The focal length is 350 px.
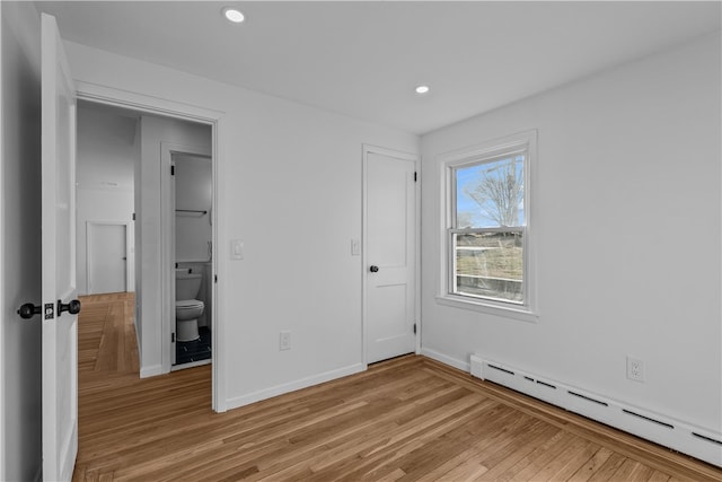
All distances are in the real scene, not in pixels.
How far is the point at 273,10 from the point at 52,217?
4.45 ft

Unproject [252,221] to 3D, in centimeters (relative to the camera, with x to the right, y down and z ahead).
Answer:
(-82, -15, 267)

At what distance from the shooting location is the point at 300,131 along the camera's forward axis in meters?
2.93

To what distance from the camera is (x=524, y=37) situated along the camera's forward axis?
1.97 meters

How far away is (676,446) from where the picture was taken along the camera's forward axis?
203 cm

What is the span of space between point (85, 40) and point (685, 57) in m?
3.42

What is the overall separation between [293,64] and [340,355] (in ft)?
7.74

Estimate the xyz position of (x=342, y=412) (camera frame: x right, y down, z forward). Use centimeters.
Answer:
(-13, 122, 251)

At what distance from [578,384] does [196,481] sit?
8.11 ft

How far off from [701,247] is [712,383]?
29.1 inches

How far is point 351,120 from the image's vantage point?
10.7ft

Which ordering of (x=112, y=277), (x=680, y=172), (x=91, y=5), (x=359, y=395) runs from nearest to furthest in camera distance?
(x=91, y=5) < (x=680, y=172) < (x=359, y=395) < (x=112, y=277)

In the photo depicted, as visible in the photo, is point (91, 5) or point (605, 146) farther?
point (605, 146)

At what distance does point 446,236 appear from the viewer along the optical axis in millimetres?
3551

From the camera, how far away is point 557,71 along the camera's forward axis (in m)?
2.35

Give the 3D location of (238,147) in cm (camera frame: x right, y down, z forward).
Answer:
(-90, -69, 261)

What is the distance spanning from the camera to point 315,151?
3.01 m

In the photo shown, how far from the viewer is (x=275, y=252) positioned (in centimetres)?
280

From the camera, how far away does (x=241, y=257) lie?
8.60 ft

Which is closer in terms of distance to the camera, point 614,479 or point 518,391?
point 614,479

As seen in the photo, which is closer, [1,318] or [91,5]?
[1,318]

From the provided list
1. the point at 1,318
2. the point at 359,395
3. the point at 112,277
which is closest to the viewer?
the point at 1,318

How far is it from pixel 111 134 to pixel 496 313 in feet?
15.4
